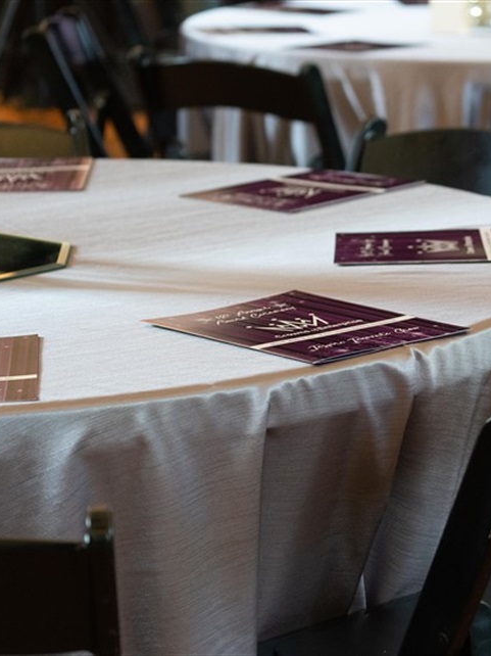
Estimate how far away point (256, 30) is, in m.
5.337
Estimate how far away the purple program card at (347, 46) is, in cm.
488.6
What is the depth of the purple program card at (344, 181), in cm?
347.9
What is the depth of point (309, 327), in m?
2.738
